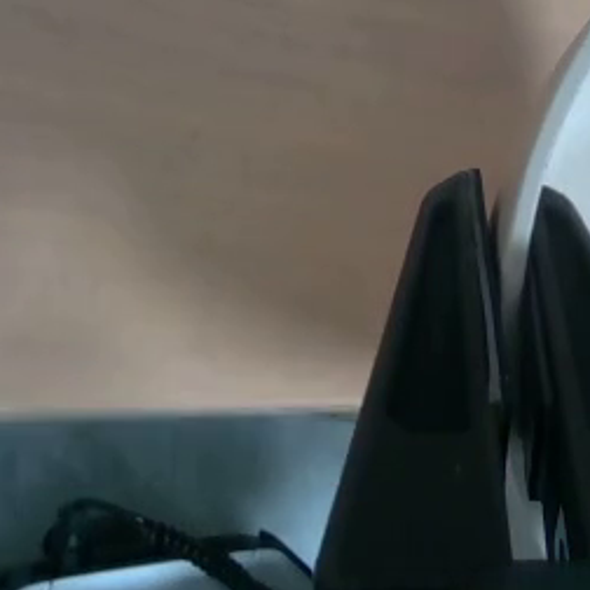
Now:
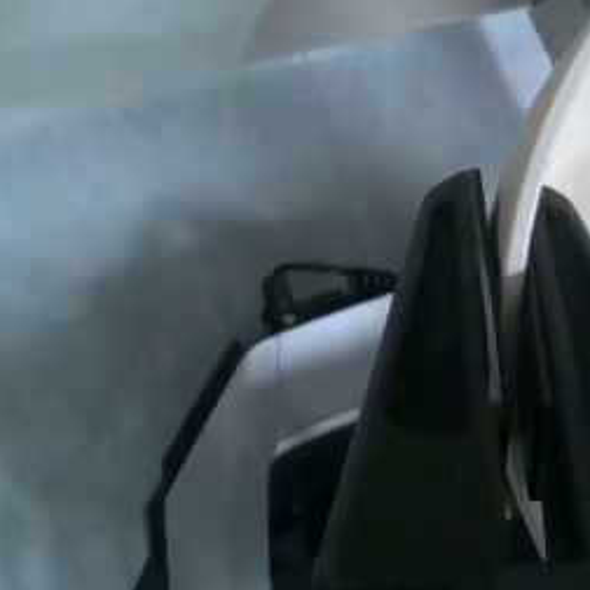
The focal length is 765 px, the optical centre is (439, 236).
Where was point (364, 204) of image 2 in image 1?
[181, 472]
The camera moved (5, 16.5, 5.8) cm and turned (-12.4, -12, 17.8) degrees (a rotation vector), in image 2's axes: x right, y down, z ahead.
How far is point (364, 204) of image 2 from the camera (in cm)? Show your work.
In image 1: (181, 472)
Lens distortion: small
With the camera's turn undone = (181, 472) rotated by (12.4, 12, -17.8) degrees = (408, 334)
Parallax in y = 334 - 204 = 130 px
Pixels from centre = 334 - 236 = 98 px
Depth = (focal length * move down - pixels from centre * move ahead) / parallax = (765 * 16.5 - 98 * 5.8) / 130 = (12622.5 - 568.4) / 130 = 12054.1 / 130 = 92.7 cm
